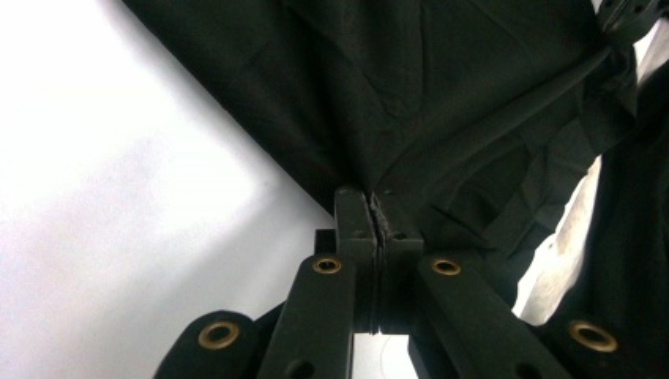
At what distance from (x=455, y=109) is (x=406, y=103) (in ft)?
0.087

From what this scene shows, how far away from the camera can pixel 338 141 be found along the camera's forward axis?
0.112 metres

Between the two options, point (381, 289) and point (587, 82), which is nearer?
point (381, 289)

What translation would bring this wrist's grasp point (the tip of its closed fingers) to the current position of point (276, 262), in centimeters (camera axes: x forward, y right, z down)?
(0.6, -3.0, 1.8)

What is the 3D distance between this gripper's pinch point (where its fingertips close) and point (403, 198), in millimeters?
17

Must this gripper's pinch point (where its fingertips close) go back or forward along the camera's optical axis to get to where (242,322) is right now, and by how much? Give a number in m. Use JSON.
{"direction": "back", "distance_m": 0.055}

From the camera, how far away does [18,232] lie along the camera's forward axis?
9.8cm

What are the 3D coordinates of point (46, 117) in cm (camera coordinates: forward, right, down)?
(10.3, -8.8, -2.2)

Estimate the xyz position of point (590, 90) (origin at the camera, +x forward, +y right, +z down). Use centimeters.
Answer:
(18.0, 13.6, -5.2)

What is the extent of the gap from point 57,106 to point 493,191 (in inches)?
6.58

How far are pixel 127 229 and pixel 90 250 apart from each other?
0.037 feet

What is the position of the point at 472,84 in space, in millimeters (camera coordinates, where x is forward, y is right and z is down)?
(142, 57, -44)

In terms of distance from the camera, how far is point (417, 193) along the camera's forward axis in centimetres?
12.6

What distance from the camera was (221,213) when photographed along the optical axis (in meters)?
0.116

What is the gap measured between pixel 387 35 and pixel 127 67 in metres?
0.089

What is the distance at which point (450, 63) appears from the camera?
141mm

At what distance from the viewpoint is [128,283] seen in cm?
10.5

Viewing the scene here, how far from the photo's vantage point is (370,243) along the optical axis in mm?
78

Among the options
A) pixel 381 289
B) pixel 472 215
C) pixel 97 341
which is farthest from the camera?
pixel 472 215

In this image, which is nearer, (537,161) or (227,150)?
(227,150)

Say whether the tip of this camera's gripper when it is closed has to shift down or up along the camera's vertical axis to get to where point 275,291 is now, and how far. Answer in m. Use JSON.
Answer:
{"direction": "down", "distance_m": 0.028}

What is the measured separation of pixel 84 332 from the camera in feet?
0.327

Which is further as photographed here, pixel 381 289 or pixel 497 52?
pixel 497 52

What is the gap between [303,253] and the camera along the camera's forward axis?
0.407 ft

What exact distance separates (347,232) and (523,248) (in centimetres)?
12.1

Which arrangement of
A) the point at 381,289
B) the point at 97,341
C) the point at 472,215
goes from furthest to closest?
1. the point at 472,215
2. the point at 97,341
3. the point at 381,289

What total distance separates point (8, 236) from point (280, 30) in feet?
0.319
